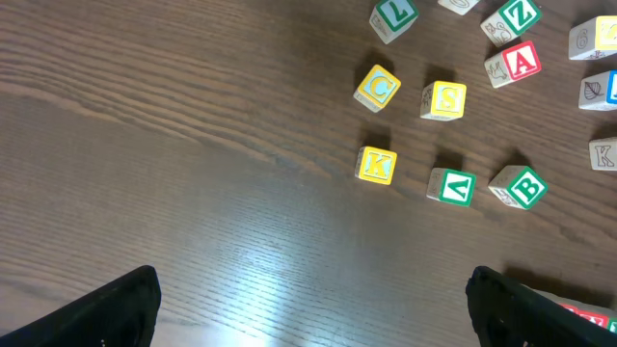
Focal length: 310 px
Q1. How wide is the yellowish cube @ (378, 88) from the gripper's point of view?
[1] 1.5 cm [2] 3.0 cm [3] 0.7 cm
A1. [2]

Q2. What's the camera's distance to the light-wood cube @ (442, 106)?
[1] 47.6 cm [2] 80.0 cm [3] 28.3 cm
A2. [3]

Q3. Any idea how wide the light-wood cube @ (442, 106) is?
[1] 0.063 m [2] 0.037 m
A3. [2]

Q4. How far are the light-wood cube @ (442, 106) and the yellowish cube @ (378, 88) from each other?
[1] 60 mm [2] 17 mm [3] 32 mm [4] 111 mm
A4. [1]

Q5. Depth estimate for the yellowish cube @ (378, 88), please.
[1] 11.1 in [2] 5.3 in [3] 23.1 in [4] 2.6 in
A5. [1]

